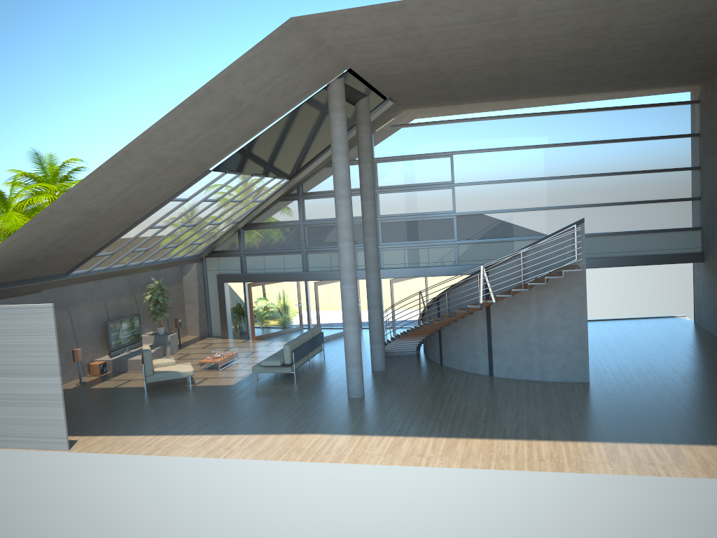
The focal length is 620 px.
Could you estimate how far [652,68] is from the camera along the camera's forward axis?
15.2m

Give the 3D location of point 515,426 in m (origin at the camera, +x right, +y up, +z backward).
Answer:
(2.87, -2.87, -11.33)

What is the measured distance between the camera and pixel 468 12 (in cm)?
996

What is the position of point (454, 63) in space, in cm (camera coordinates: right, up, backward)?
(205, 441, -1333)

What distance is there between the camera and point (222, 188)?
1584 centimetres

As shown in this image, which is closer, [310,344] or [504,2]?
[504,2]

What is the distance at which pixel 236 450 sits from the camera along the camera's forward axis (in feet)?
36.2

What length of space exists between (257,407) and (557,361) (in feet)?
22.1

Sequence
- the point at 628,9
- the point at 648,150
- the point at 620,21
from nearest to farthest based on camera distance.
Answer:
the point at 628,9, the point at 620,21, the point at 648,150

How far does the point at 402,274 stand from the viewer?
19.4 metres

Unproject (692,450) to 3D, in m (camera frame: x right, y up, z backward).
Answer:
(5.23, -2.85, -9.74)

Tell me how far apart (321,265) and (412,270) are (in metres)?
3.12

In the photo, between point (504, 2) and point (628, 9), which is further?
point (628, 9)

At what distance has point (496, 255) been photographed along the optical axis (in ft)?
62.6

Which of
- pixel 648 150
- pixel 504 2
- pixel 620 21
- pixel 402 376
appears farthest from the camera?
pixel 648 150

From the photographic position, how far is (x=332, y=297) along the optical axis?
2063cm

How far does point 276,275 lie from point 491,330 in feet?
28.0

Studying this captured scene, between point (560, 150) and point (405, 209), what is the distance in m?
4.95

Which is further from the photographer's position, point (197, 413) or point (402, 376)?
point (402, 376)

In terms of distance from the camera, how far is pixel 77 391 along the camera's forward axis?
626 inches

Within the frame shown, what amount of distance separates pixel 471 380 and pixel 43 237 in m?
9.71

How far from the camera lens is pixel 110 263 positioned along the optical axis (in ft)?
54.0

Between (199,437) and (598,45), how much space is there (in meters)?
11.1
